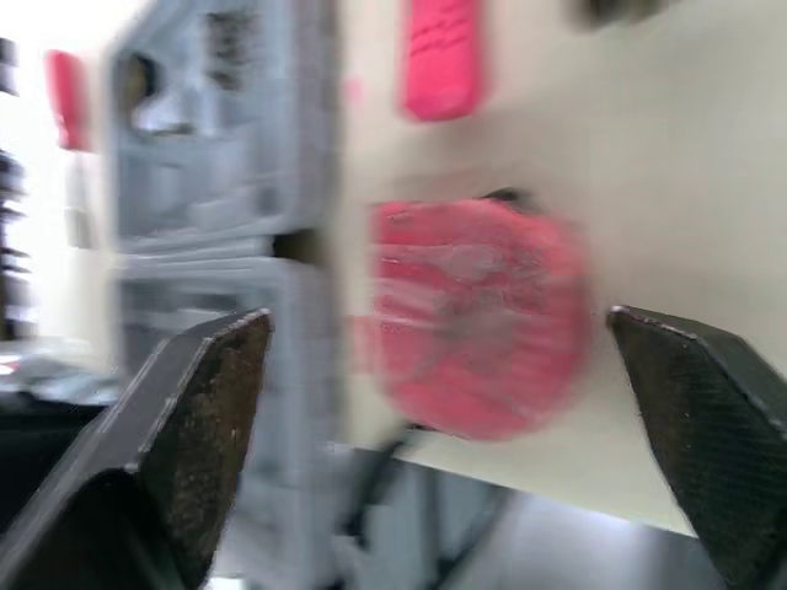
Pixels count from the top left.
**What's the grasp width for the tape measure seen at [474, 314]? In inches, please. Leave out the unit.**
2.0

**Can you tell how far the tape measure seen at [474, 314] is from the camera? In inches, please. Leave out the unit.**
4.0

